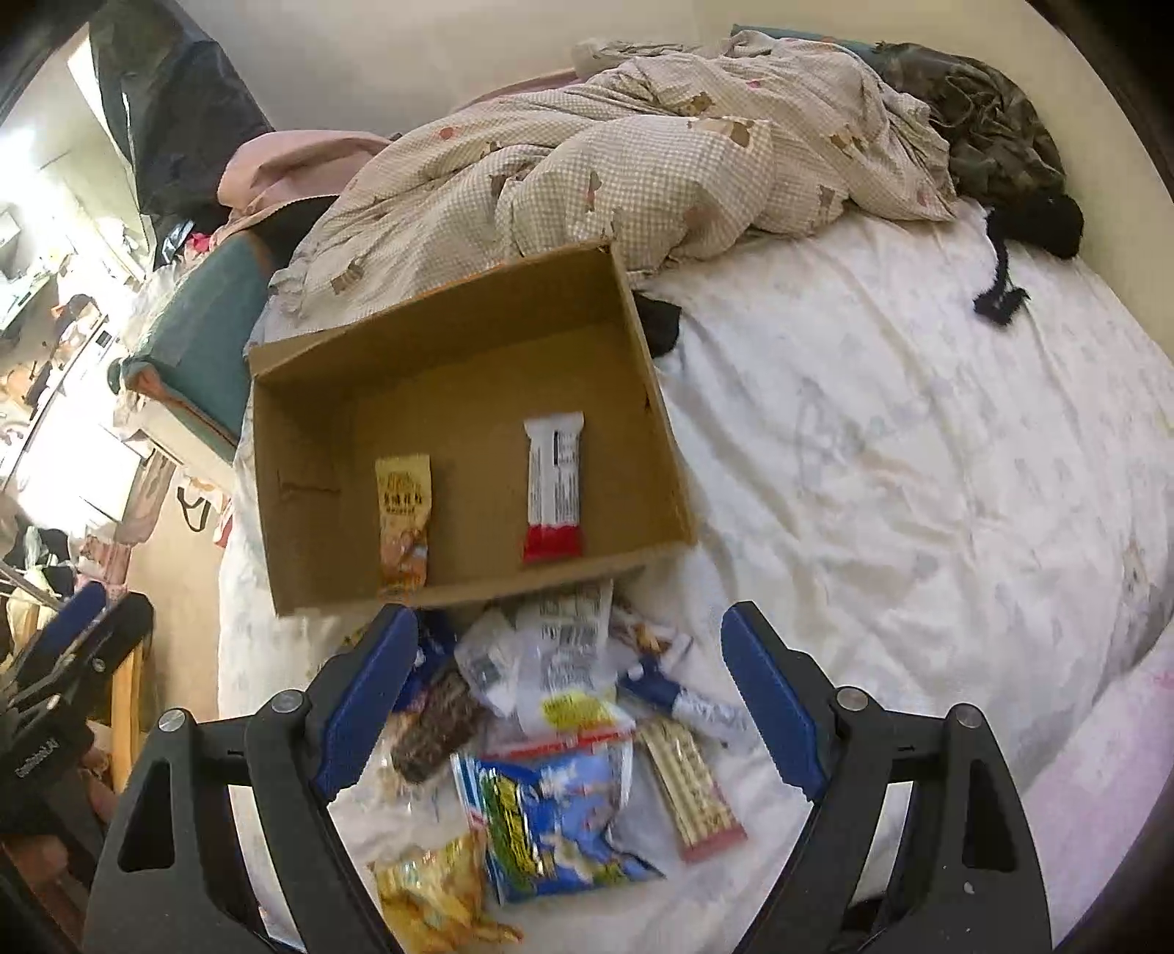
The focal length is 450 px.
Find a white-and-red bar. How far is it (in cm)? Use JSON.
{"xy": [556, 489], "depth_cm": 31.6}
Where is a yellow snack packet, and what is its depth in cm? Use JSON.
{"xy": [402, 522], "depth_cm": 33.4}
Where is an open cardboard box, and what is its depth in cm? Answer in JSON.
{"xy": [309, 485], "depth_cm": 32.4}
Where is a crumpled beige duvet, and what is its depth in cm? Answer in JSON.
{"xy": [661, 147], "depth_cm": 34.9}
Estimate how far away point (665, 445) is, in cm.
23.8
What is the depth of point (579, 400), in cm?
33.1
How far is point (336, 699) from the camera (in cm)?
7.0
